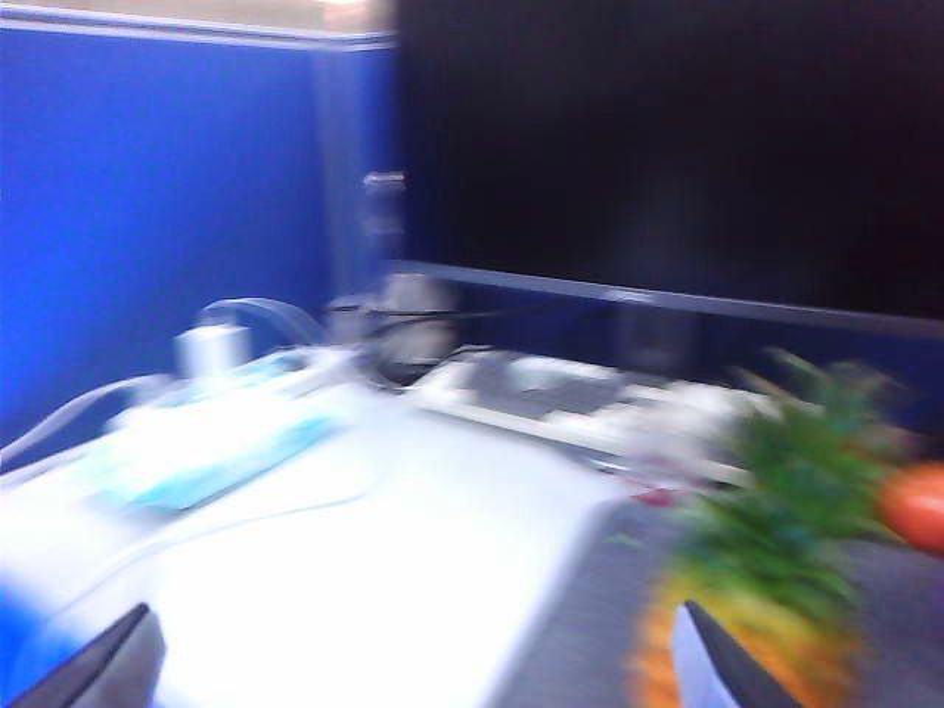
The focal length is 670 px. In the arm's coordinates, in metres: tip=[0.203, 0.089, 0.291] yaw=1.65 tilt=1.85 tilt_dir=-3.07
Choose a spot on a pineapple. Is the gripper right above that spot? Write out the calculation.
Pineapple: at (758, 556)
Spot straight below the gripper: below the picture
Offset right in the picture ≈ 0.135 m
Offset up in the picture ≈ 0.201 m
Picture right, in the arm's axes = (cos(yaw), sin(yaw)) = (cos(1.65), sin(1.65)) = (-0.079, 0.997)
Picture up, in the arm's axes = (-sin(yaw), cos(yaw)) = (-0.997, -0.079)
Move = offset right × picture right + offset up × picture up = 0.135 × (-0.079, 0.997) + 0.201 × (-0.997, -0.079) = (-0.211, 0.119) m
Goal = tip + move = (0.203, 0.089) + (-0.211, 0.119) = (-0.008, 0.208) m
Distance to move = √((-0.211)² + 0.119²) = 0.242 m
Lined up (within 0.02 m)? 0.242 ≥ 0.02, so no
